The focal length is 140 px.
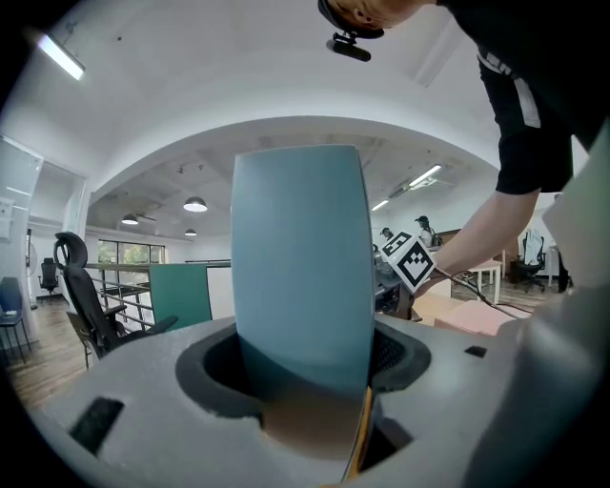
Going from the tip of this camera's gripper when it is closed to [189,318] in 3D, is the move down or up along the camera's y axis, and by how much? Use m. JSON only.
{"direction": "down", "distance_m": 0.470}

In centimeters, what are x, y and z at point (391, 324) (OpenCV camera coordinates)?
(5.7, 5.5, 7.9)

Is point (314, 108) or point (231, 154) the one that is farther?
point (231, 154)

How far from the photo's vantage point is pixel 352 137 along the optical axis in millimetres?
2695

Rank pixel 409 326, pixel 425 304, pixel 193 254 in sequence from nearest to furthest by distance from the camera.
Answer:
pixel 409 326, pixel 425 304, pixel 193 254

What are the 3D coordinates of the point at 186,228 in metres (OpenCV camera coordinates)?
(-5.012, -0.577, 5.059)

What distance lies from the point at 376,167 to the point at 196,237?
7467mm

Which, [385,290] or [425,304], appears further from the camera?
[425,304]

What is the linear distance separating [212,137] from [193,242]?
606.1 centimetres

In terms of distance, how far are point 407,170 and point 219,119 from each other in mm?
4875

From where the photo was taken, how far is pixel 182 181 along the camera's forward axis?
10.496 ft

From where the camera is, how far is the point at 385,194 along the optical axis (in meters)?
5.056

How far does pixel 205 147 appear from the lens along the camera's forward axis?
3.731ft

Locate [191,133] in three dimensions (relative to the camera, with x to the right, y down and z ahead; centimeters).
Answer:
(-107.9, -102.8, 95.1)

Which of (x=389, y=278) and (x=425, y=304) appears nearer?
(x=389, y=278)

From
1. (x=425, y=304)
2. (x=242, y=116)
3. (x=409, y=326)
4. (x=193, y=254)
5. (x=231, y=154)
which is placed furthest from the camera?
(x=193, y=254)

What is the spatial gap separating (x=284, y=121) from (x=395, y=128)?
1.051 metres

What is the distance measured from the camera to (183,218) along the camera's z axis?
4.841m

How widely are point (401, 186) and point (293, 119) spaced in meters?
4.728

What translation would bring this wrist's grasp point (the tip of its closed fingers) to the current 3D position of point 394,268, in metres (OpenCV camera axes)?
(0.122, -0.015, 0.077)

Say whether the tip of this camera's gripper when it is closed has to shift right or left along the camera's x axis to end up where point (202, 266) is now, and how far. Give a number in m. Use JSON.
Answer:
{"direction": "left", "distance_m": 0.662}

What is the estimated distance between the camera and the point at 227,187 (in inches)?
160.33

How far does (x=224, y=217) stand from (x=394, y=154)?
6.545 metres

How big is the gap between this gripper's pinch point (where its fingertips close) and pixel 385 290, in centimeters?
14.4

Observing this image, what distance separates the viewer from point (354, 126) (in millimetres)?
1080

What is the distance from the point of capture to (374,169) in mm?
3762

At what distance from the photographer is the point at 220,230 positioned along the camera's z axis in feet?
18.732
